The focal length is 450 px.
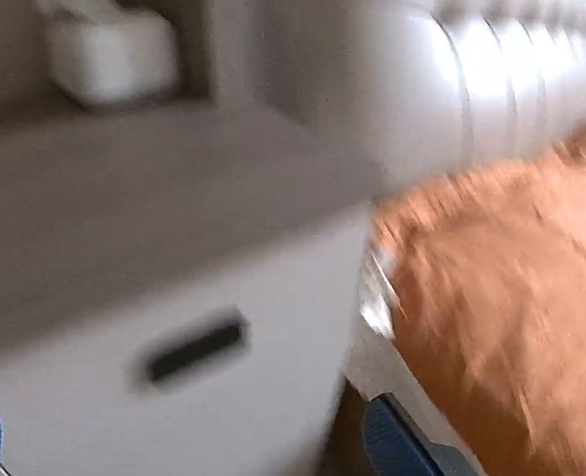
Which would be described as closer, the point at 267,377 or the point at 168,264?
the point at 168,264

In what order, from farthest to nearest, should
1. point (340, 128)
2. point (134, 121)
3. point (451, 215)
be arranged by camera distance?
1. point (451, 215)
2. point (340, 128)
3. point (134, 121)

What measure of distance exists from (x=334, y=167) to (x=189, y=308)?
0.473 ft

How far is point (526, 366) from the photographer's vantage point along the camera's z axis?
1.696 feet

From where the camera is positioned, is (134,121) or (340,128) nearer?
(134,121)

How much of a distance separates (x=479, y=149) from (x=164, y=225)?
71.1 centimetres

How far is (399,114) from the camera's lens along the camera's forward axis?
63.4cm

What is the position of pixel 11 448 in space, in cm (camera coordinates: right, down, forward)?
(-17.8, 13.8, 22.7)

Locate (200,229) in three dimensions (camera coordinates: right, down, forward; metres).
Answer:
(-0.052, -0.005, 0.250)

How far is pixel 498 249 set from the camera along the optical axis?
2.294ft

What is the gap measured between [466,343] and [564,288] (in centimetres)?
24.3

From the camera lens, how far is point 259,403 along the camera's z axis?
0.393 metres

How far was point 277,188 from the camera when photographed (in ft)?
0.961

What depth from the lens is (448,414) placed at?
52.2cm

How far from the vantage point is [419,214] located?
65.1cm

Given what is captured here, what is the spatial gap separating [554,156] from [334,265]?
0.999 meters

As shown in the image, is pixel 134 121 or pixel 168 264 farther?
pixel 134 121

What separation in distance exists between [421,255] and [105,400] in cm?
51.6

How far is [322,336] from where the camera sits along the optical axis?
1.306ft

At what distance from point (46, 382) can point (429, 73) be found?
65.0 centimetres

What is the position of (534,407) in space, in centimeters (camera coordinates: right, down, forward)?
(31.3, 19.3, 47.5)

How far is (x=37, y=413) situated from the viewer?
0.227 metres

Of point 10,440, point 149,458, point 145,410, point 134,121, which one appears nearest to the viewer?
point 10,440
